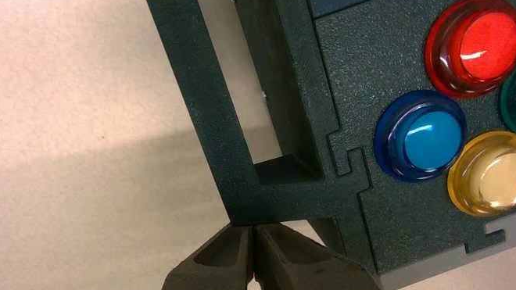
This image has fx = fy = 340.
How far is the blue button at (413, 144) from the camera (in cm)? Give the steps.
Actual size ≈ 3.2 cm
Endpoints: (395, 178), (442, 94)
Apparent size = √((442 − 395)² + (178 − 94)²) = 96 px
Depth = focal length × actual size ÷ apparent size = 340 × 3.2 ÷ 96 = 11.3 cm
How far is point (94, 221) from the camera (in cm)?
20.8
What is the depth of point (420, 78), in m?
0.114
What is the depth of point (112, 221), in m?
0.208
